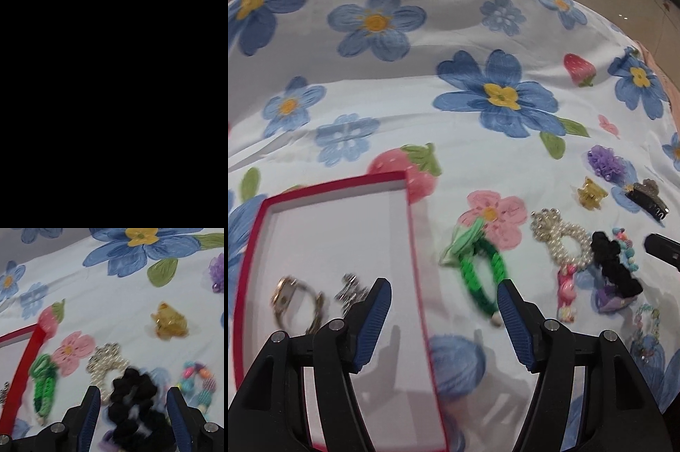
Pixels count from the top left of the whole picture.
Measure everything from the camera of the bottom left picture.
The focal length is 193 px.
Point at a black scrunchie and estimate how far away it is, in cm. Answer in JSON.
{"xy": [136, 399], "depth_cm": 16.8}
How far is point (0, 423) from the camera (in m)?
0.217
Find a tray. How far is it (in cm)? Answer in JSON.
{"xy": [24, 368], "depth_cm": 28.8}
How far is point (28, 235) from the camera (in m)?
0.419
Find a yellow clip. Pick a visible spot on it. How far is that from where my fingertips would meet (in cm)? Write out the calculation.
Where the fingertips would meet: pixel (132, 394), depth ≈ 12.9 cm
Yellow clip: pixel (169, 321), depth ≈ 21.2 cm
Forward = object depth - fingertip depth = 21.2 - 12.9 = 8.3 cm
Right of the fingertips ≈ 4.2 cm
Down from the fingertips ≈ -5.9 cm
Straight-line distance = √(forward² + right² + down²) = √(8.3² + 4.2² + (-5.9)²) = 11.0 cm
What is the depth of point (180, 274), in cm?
27.9
